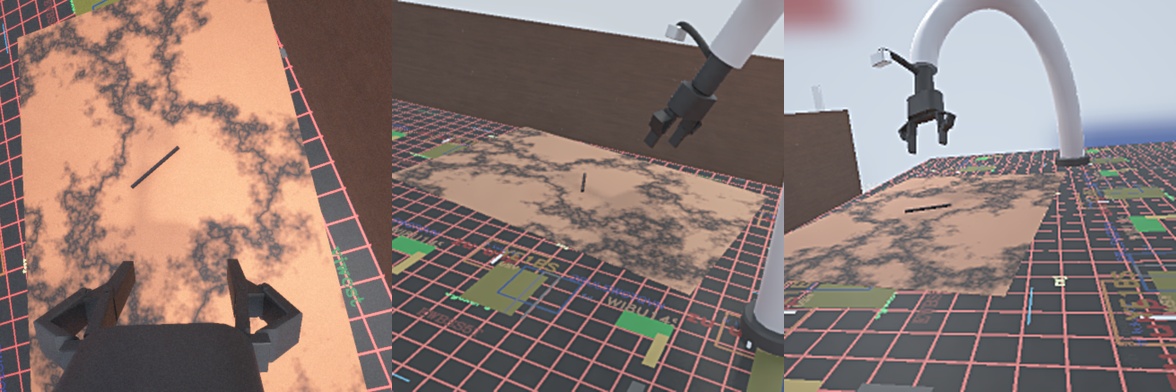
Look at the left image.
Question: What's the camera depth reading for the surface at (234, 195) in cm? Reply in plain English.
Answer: Maybe 26.5 cm.

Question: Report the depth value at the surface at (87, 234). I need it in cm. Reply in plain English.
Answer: I'd estimate 30.8 cm.

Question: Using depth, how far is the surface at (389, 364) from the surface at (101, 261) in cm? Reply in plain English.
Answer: 35.0 cm or so.

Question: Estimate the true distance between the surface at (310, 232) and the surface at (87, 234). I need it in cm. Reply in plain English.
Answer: Somewhere around 29.3 cm.

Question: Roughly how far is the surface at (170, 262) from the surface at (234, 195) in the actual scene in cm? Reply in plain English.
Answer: Approximately 11.8 cm.

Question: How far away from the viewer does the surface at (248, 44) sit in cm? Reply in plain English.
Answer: Estimated at 28.4 cm.

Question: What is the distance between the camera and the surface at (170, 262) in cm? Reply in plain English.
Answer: 27.4 cm or so.

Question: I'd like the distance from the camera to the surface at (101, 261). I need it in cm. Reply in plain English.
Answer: Roughly 29.8 cm.

